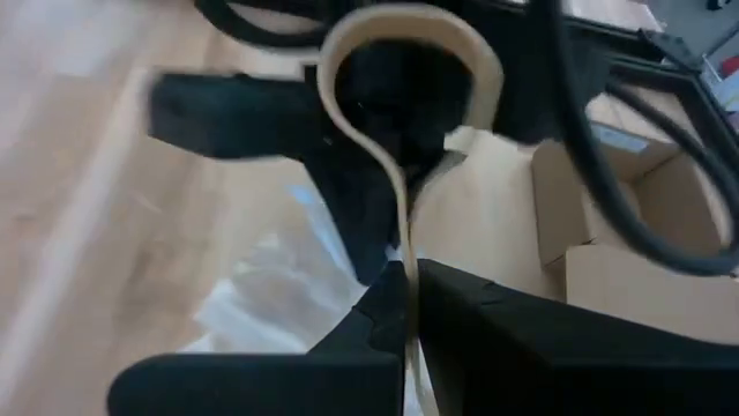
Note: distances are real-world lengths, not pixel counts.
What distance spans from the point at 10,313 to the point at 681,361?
0.256 metres

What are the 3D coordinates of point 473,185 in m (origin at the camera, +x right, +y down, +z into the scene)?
(0.079, -0.019, 0.290)

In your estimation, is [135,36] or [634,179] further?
[634,179]

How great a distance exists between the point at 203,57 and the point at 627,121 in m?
0.402

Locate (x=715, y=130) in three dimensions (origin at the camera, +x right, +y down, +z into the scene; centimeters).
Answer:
(35.8, -8.4, 38.6)

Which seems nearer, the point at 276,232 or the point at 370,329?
the point at 370,329

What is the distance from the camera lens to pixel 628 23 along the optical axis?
0.474m

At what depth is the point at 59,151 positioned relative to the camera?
0.228m

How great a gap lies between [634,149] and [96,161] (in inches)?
15.52

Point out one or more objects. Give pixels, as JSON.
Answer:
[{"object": "wide tan rubber band", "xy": [393, 69]}]

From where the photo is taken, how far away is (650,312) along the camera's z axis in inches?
8.67

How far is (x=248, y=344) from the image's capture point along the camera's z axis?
0.655 ft

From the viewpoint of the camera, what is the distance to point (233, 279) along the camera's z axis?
215 mm

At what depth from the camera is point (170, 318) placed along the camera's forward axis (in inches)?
7.76

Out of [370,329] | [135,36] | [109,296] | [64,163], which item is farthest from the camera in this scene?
[135,36]

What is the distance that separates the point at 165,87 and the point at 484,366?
0.317ft

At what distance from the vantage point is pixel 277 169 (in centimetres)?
25.7

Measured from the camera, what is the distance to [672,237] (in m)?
0.282
